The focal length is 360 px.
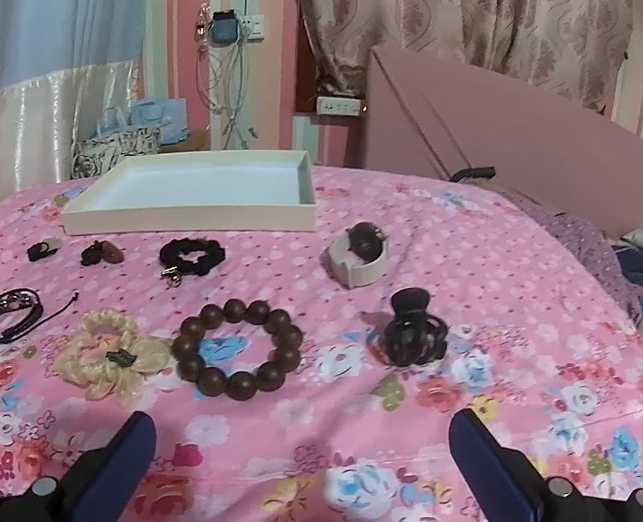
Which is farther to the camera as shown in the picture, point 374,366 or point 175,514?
point 374,366

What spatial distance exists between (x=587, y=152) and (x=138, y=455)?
1682mm

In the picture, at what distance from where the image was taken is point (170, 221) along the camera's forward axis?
389 millimetres

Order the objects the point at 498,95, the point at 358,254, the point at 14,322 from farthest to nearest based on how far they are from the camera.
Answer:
the point at 498,95
the point at 358,254
the point at 14,322

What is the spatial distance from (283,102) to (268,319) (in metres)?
1.05

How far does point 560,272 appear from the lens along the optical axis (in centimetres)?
39.1

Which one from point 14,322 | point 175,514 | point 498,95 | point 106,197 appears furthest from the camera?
point 498,95

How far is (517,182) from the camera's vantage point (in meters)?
1.18

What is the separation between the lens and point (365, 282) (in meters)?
0.33

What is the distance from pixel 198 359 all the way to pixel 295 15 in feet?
3.81

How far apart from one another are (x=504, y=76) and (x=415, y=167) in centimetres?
52.3

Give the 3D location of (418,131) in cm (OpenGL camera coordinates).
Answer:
(31.6, 42.9, -108.9)

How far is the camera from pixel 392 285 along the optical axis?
0.33 meters

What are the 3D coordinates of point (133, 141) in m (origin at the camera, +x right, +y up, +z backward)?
(-0.463, 0.317, -0.777)

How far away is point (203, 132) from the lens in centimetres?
115.1

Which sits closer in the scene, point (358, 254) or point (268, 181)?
point (358, 254)

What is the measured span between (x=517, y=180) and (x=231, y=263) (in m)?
1.21

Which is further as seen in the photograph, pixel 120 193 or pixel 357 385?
pixel 120 193

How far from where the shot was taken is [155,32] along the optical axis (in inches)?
37.40

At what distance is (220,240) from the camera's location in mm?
387

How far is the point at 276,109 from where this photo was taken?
114.6 centimetres

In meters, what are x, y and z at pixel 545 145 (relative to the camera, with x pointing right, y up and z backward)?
(0.860, 0.470, -1.134)

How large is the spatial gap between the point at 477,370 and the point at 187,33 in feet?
4.13
